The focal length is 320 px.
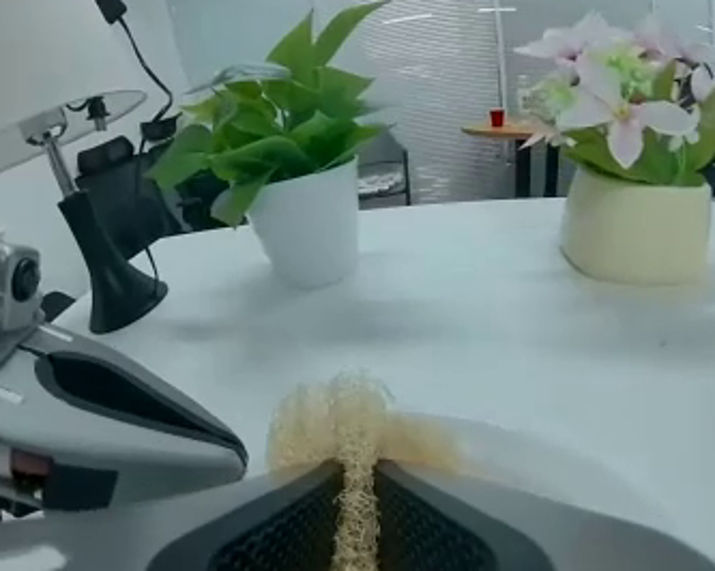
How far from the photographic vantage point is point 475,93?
1757mm

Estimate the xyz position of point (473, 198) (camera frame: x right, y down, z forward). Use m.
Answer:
(0.764, -0.584, 2.046)

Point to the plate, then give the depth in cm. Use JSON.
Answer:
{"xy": [518, 454], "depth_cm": 11.3}

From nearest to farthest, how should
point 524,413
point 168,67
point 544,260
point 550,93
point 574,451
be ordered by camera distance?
1. point 574,451
2. point 524,413
3. point 550,93
4. point 544,260
5. point 168,67

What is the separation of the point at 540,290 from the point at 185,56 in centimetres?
279.4

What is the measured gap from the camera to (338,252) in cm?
26.6

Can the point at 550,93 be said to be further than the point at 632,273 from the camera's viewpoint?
No

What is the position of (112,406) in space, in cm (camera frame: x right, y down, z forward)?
(-10.8, 5.2, 11.8)

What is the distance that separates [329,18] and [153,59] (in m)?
1.244

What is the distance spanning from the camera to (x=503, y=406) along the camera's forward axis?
0.144 metres

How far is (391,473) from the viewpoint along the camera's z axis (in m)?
0.090

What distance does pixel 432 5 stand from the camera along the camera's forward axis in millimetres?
1553

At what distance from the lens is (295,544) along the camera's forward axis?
71 millimetres

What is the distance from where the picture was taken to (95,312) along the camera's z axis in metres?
0.284

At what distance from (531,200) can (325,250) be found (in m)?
0.283

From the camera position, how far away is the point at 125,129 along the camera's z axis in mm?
1713

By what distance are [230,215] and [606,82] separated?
23.3 cm

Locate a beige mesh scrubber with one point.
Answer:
[348, 518]

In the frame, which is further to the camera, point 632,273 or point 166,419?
point 632,273
